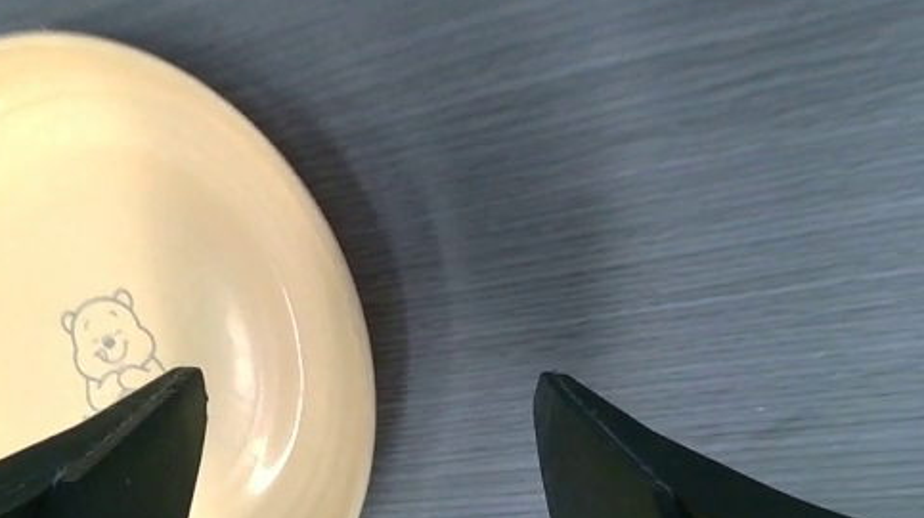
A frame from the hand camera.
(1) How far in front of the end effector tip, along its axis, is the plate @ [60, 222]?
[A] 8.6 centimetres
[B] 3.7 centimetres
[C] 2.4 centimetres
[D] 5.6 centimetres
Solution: [A] 8.6 centimetres
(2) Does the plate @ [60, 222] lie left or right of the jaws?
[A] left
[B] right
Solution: [A] left
